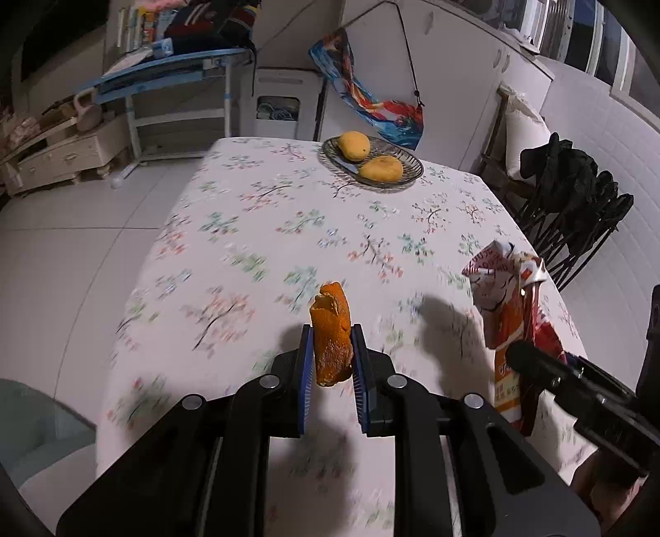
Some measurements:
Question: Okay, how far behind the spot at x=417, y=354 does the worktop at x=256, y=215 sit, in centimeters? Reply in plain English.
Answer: The worktop at x=256, y=215 is 7.0 centimeters farther back.

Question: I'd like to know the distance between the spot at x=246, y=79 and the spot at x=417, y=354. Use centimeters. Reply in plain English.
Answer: ~118.1 centimeters

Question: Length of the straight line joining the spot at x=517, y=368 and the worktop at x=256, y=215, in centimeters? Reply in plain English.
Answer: 25.1 centimeters

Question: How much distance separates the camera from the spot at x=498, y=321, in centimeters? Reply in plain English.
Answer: The camera is 13.3 centimeters from the spot at x=498, y=321.

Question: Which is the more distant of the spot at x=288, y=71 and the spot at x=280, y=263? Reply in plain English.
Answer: Looks like the spot at x=288, y=71.

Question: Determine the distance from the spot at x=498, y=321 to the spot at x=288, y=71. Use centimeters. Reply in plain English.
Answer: Somewhere around 115.5 centimeters.

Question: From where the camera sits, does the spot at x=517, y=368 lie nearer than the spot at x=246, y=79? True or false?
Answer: True.

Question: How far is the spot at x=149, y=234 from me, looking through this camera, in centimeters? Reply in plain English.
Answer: Its depth is about 76.4 centimeters.

